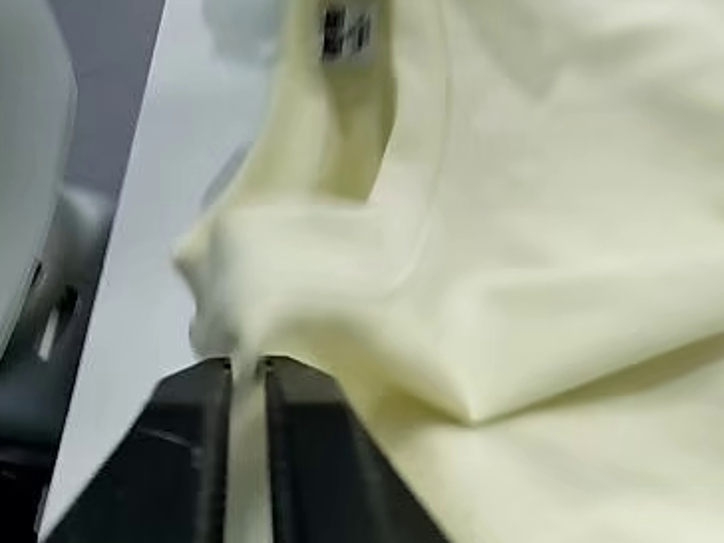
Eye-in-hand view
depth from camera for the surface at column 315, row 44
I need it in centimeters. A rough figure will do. About 19 centimeters.
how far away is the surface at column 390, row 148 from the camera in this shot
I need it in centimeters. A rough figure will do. About 16 centimeters.
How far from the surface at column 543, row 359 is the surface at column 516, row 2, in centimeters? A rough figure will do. About 10 centimeters.
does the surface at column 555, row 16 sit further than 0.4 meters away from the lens No.
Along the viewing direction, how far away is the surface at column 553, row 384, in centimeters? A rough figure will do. About 12 centimeters.
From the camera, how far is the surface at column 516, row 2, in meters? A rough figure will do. About 0.18 meters.
